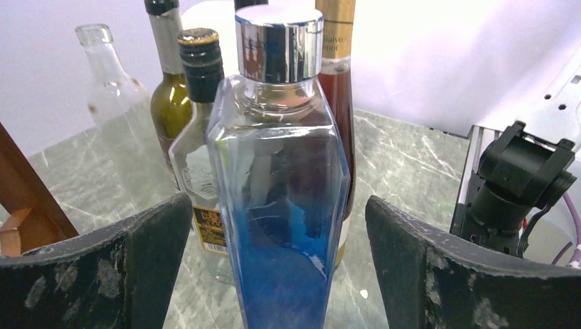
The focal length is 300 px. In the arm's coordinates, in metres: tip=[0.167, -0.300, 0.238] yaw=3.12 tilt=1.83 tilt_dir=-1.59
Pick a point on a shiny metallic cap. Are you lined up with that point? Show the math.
Shiny metallic cap: at (279, 31)
Where the gripper would land if lowered straight down: (277, 201)
Error right in the image ≈ 0.002 m
Error up in the image ≈ -0.004 m
Image right, in the arm's axes = (cos(yaw), sin(yaw)) = (cos(3.12), sin(3.12)) = (-1.000, 0.022)
Image up, in the arm's axes = (-sin(yaw), cos(yaw)) = (-0.022, -1.000)
Move = error right × image right + error up × image up = 0.002 × (-1.000, 0.022) + (-0.004) × (-0.022, -1.000) = (-0.002, 0.004) m
Target = tip + move = (0.167, -0.300) + (-0.002, 0.004) = (0.165, -0.296) m
Distance to move = √((-0.002)² + 0.004²) = 0.004 m
Lined up (within 0.02 m)? 0.004 < 0.02, so yes
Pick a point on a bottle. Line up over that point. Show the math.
Bottle: at (275, 147)
Where the gripper would land if lowered straight down: (277, 201)
Error right in the image ≈ 0.000 m
Error up in the image ≈ -0.017 m (measured parallel to the ground, though from here the point appears above the landing spot)
Image right, in the arm's axes = (cos(yaw), sin(yaw)) = (cos(3.12), sin(3.12)) = (-1.000, 0.022)
Image up, in the arm's axes = (-sin(yaw), cos(yaw)) = (-0.022, -1.000)
Move = error right × image right + error up × image up = 0.000 × (-1.000, 0.022) + (-0.017) × (-0.022, -1.000) = (0.000, 0.017) m
Target = tip + move = (0.167, -0.300) + (0.000, 0.017) = (0.167, -0.283) m
Distance to move = √(0.000² + 0.017²) = 0.017 m
Lined up already (within 0.02 m)? 0.017 < 0.02, so yes
